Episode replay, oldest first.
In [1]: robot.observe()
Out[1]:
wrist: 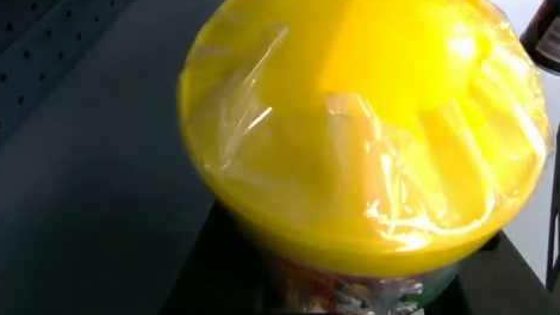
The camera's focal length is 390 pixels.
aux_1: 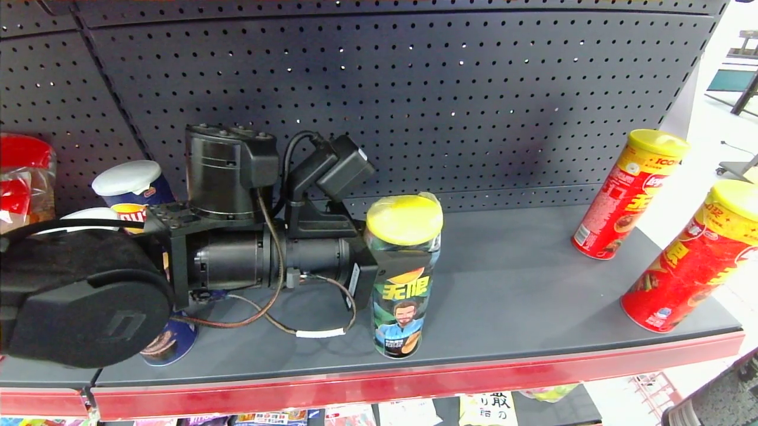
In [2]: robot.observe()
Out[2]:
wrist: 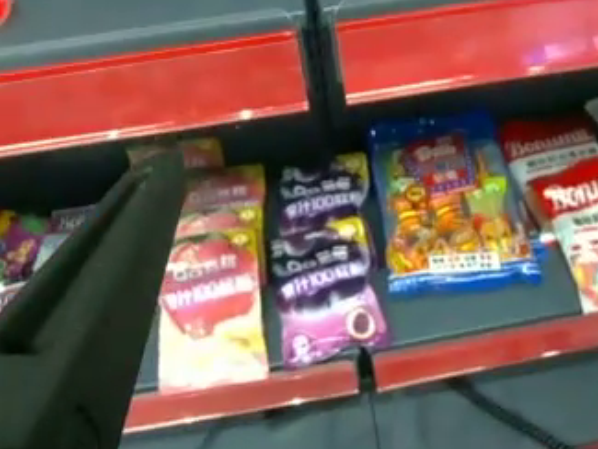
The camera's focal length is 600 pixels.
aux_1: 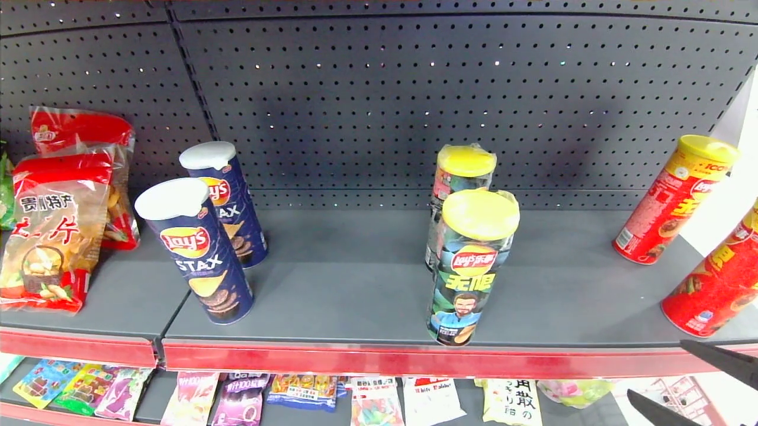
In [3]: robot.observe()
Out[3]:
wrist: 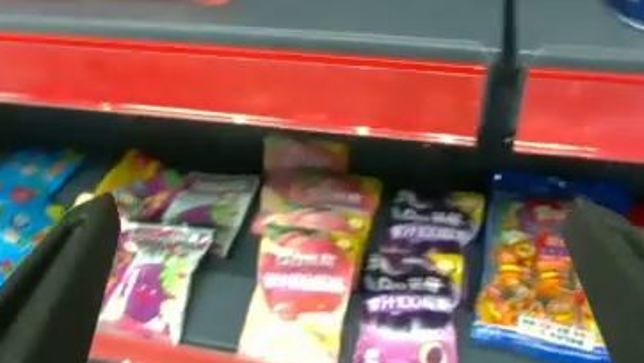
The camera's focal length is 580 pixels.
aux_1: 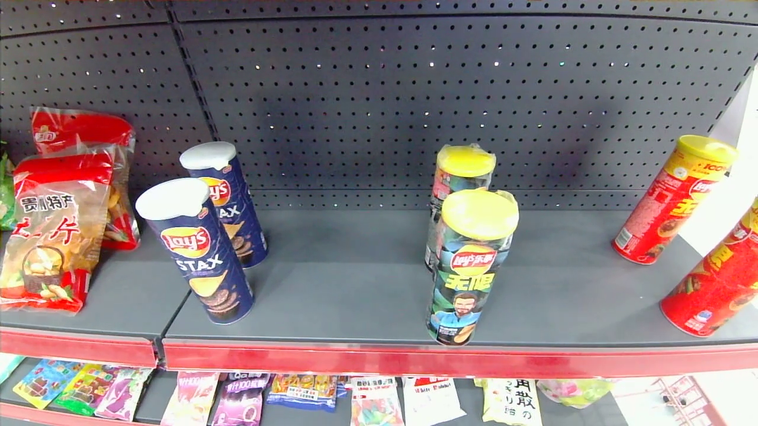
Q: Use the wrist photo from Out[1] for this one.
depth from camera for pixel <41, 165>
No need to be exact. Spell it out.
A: Two hundred ninety-seven millimetres.
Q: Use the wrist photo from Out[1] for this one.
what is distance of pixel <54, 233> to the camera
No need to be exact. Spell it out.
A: Two hundred seventy-one millimetres.
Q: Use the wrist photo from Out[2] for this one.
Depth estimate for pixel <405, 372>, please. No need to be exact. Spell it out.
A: Six hundred twenty-six millimetres.
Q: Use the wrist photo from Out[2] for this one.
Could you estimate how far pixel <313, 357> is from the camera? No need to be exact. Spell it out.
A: Six hundred nineteen millimetres.
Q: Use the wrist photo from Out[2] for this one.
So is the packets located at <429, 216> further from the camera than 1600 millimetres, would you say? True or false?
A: False.
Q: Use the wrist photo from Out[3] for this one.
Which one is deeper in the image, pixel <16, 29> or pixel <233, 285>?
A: Pixel <233, 285>.
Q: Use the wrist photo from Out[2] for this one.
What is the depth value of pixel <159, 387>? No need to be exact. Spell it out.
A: Six hundred forty millimetres.
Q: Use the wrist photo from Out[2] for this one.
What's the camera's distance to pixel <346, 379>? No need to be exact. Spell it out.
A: Six hundred twenty-eight millimetres.
